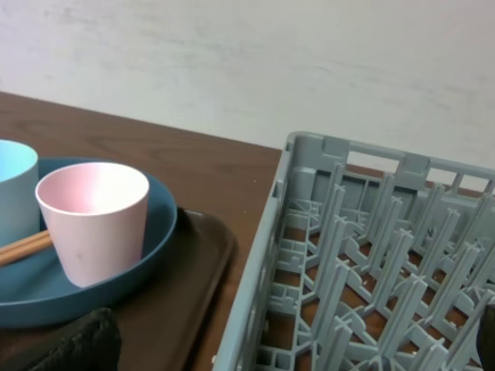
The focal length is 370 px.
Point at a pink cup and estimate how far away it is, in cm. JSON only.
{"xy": [92, 192], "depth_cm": 30.5}
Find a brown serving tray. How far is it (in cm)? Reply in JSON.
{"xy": [161, 313], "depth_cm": 29.2}
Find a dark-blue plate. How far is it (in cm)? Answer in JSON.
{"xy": [14, 307], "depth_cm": 22.7}
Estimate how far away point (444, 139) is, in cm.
58.4
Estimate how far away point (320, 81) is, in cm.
56.6
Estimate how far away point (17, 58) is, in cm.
60.8
